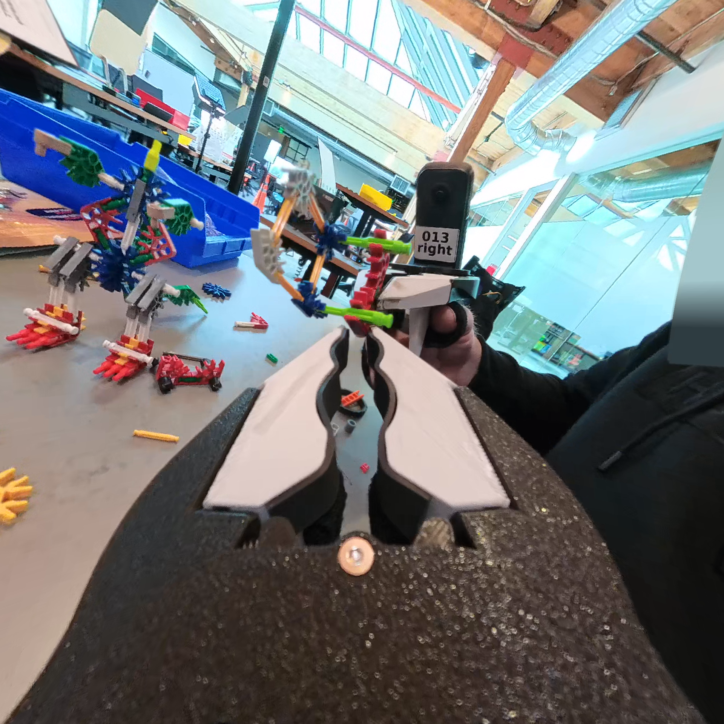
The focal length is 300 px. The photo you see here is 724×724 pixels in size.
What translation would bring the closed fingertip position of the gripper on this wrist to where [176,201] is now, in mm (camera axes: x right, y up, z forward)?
(-123, 91, 49)

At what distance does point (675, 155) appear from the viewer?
2.89m

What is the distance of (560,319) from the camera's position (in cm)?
279.6

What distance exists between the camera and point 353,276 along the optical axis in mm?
1652

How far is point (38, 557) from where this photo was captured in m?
0.13

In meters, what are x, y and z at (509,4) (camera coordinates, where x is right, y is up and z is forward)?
(1.434, 3.480, 2.958)

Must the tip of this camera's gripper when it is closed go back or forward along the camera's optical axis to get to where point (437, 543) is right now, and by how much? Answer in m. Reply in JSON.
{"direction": "back", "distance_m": 0.096}

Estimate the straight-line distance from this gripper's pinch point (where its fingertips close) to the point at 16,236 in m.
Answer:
0.37

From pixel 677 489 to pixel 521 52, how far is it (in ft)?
14.95

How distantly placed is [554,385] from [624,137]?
12.841 ft

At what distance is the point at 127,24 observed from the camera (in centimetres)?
179.6

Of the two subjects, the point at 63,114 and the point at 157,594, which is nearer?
the point at 157,594

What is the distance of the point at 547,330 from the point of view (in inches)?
137.57

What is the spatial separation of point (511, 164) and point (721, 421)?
6.16m

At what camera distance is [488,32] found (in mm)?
3075

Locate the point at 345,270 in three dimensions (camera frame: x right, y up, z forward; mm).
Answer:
(-89, 491, 1639)

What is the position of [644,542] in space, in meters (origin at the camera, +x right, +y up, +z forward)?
(0.182, -0.116, 0.196)

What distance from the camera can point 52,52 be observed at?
9.54 inches

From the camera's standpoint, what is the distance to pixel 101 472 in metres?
0.17

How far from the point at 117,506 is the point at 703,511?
33.8cm

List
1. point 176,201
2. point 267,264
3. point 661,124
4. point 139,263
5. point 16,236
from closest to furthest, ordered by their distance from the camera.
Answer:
1. point 267,264
2. point 176,201
3. point 139,263
4. point 16,236
5. point 661,124

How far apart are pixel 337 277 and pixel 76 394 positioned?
8.434ft

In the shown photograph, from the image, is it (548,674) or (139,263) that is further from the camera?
(139,263)

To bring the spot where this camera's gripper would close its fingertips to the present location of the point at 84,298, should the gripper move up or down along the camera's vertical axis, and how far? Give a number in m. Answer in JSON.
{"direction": "up", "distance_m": 0.044}

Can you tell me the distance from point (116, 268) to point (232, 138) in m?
3.75

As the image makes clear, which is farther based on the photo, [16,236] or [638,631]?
[16,236]

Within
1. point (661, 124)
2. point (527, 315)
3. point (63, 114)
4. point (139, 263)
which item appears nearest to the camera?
point (139, 263)
